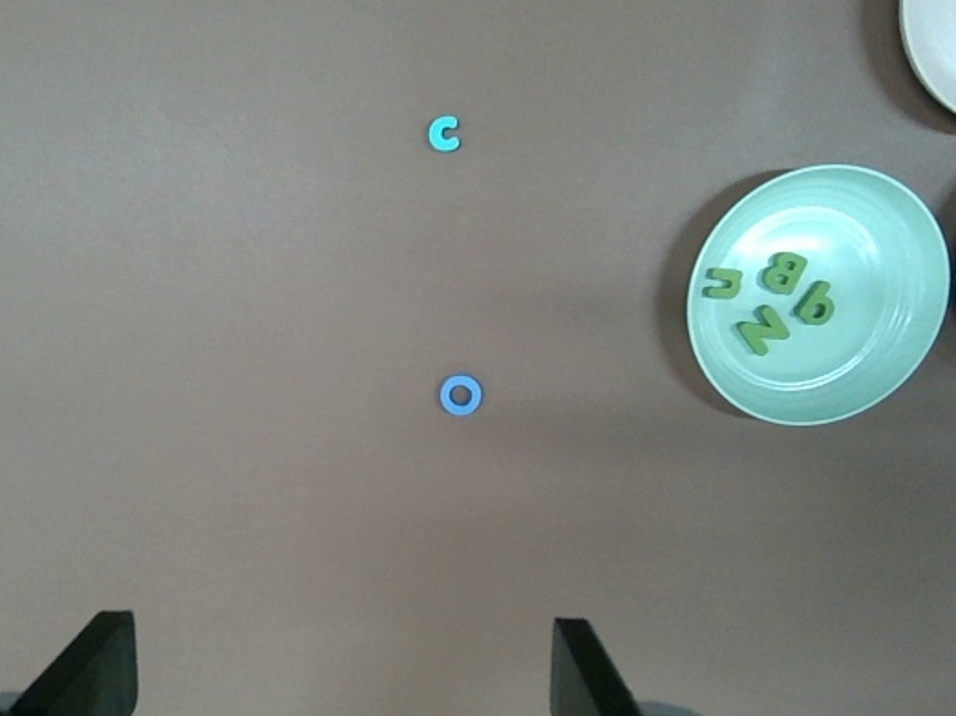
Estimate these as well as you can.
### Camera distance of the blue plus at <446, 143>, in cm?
It's about 53.2 cm away.

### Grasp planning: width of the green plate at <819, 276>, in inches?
That'd be about 7.8 in.

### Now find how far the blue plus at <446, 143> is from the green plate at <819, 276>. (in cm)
They're about 31.0 cm apart.

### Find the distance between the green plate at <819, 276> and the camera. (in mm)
The camera is 551 mm from the green plate at <819, 276>.

